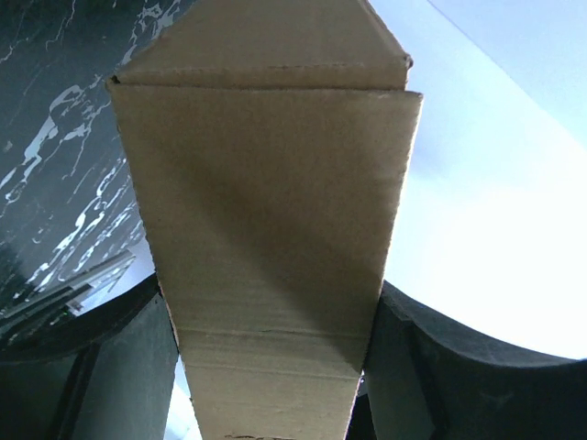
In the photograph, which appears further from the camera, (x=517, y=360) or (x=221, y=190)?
(x=221, y=190)

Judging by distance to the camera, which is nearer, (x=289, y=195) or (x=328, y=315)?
(x=289, y=195)

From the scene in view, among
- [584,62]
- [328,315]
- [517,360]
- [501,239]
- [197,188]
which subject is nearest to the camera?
[517,360]

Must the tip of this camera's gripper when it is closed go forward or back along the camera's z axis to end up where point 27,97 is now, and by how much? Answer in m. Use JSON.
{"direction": "forward", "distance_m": 0.022}

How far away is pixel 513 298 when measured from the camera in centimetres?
84.1

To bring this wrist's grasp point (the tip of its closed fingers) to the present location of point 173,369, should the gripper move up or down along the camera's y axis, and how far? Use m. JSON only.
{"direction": "down", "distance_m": 0.029}

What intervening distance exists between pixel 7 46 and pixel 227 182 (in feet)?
0.400

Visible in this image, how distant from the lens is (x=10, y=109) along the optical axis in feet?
0.544

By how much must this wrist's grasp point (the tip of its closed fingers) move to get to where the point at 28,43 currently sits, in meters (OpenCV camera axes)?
(-0.094, -0.088, 0.000)

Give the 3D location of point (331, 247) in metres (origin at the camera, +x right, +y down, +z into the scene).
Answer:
(0.009, 0.007, 0.095)

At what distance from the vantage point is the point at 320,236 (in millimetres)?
93

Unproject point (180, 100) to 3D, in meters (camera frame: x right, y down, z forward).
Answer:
(-0.021, -0.022, 0.073)

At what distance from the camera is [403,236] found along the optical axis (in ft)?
2.681

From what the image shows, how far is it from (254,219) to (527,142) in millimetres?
872

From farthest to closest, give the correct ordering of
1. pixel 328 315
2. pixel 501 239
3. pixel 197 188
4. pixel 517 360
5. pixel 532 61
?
1. pixel 501 239
2. pixel 532 61
3. pixel 328 315
4. pixel 197 188
5. pixel 517 360

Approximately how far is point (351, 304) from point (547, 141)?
86.6 centimetres

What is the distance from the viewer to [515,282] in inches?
32.97

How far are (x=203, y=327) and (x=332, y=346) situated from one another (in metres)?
0.039

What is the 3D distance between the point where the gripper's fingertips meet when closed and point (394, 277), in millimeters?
720

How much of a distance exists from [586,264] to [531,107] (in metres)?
0.341

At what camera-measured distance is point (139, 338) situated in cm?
9.3

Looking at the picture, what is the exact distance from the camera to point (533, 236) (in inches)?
32.51

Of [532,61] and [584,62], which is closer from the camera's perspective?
[584,62]

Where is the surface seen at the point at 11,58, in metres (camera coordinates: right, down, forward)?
(-0.109, -0.062, 0.146)

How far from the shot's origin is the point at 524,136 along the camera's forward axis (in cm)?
80.5

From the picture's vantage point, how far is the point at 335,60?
71 mm

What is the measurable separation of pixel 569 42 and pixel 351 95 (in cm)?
74.8
